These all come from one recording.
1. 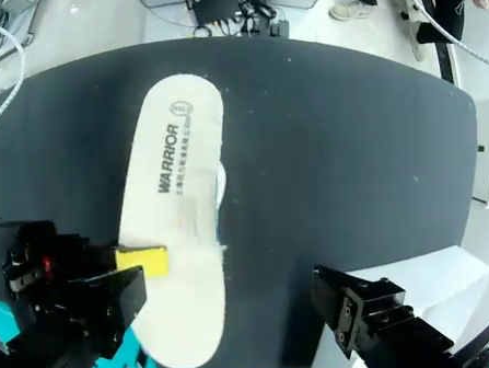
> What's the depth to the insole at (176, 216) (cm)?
~16 centimetres
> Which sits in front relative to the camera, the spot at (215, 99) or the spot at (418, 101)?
The spot at (215, 99)
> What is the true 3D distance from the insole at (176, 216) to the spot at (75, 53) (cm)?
~138 centimetres
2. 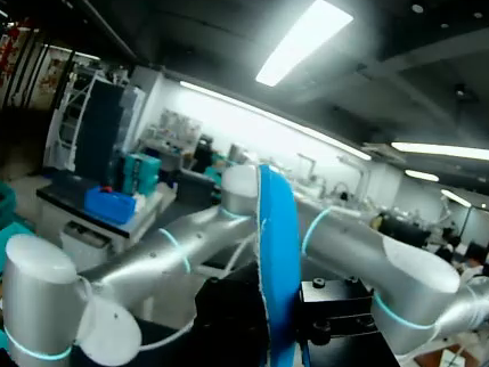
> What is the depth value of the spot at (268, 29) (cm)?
~341 centimetres
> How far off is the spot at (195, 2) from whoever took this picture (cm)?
~312 centimetres
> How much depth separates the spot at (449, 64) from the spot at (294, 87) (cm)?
~345 centimetres
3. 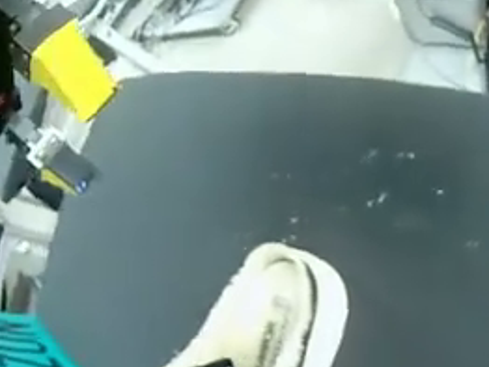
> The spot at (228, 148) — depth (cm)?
~40 centimetres
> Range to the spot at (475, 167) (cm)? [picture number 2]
~376 centimetres
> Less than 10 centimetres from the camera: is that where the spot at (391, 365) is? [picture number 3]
No
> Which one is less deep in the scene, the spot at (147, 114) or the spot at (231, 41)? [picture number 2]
The spot at (231, 41)
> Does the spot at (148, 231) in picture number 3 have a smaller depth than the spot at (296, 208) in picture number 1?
No
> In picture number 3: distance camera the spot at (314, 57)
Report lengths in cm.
~141 centimetres
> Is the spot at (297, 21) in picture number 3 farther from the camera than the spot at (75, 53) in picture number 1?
Yes
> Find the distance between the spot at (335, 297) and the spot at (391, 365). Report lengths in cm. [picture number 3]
~6 centimetres
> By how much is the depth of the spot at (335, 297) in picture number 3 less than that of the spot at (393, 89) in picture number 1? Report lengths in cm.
5 centimetres
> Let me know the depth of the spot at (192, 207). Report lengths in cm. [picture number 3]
~40 centimetres
